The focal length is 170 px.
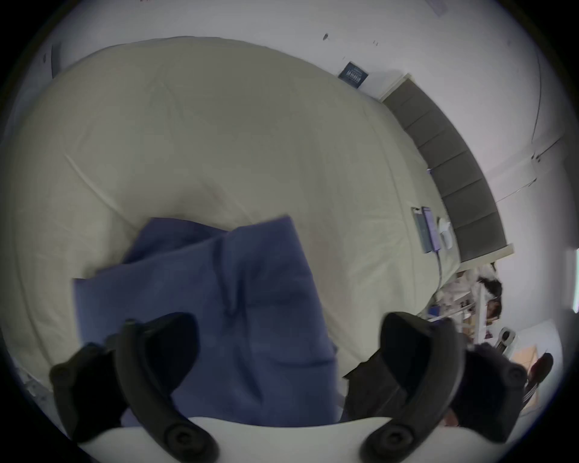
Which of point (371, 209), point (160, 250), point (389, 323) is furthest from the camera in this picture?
point (371, 209)

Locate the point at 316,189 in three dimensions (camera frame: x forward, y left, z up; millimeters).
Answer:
(241, -39, 62)

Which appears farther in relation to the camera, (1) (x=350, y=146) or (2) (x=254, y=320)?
(1) (x=350, y=146)

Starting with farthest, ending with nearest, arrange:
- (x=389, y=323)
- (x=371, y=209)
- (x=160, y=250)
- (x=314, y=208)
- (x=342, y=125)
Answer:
(x=342, y=125) → (x=371, y=209) → (x=314, y=208) → (x=160, y=250) → (x=389, y=323)

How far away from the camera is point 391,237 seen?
331 millimetres

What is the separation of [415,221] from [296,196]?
414mm

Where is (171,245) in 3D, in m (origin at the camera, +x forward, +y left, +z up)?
(0.124, 0.101, -0.011)

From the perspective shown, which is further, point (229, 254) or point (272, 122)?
point (272, 122)

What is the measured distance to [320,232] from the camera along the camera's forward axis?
0.717ft

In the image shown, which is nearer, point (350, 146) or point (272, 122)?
point (272, 122)

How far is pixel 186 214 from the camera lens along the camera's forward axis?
13.8 centimetres

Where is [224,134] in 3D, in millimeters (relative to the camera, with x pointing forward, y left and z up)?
(186, 83, 125)

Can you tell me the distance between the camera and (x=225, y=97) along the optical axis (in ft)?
0.684

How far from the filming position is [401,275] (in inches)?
12.35

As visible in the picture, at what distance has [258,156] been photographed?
204mm

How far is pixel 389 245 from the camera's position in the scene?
0.313 metres

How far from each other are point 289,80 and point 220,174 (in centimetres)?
40.0

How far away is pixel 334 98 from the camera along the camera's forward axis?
0.460m

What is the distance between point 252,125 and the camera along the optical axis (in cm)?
21.7

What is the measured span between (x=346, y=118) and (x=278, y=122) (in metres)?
0.303

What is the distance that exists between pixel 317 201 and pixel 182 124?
20.9 centimetres

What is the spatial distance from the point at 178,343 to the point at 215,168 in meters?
0.166

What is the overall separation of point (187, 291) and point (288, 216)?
132mm
